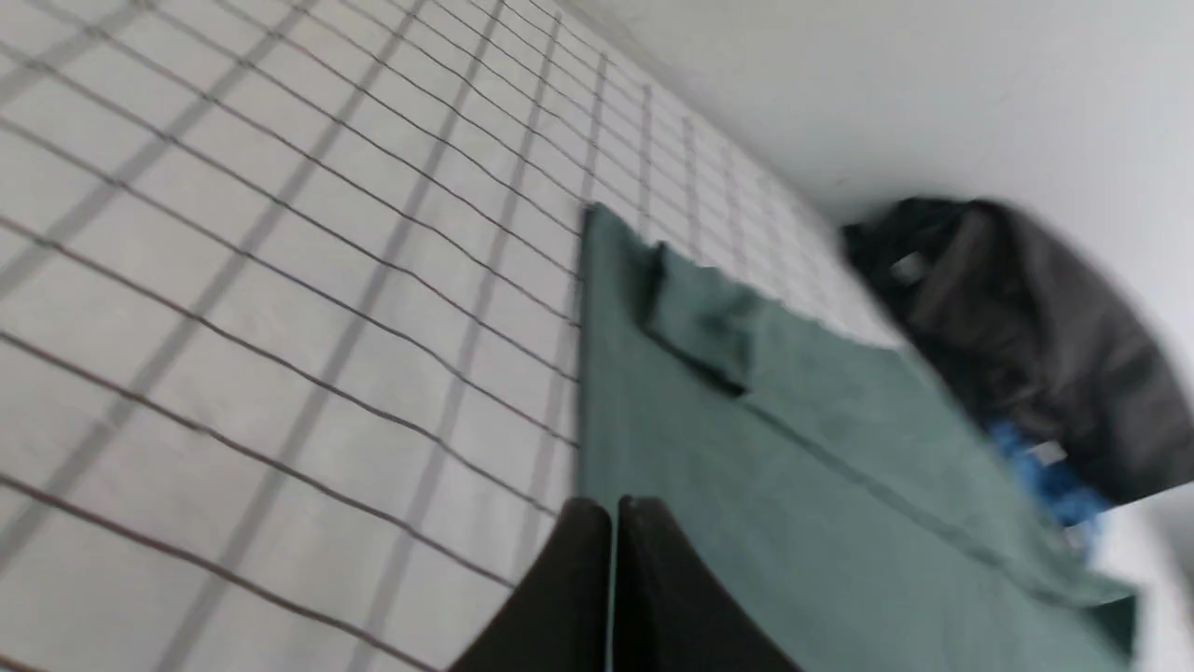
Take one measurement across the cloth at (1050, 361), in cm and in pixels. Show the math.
Actual size ≈ 36.1 cm
Edge pixels: (919, 199), (1156, 492)
Size in pixels = sqrt((1156 - 919)^2 + (492 - 199)^2) = 377 px
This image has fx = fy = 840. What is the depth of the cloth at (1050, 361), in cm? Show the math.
Depth = focal length * actual size / size in pixels = 840 * 36.1 / 377 = 80.4 cm
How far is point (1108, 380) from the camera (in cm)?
79.2
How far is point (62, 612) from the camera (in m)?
0.20
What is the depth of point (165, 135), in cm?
31.8
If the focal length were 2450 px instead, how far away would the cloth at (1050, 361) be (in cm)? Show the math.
Depth = focal length * actual size / size in pixels = 2450 * 36.1 / 377 = 234.6 cm
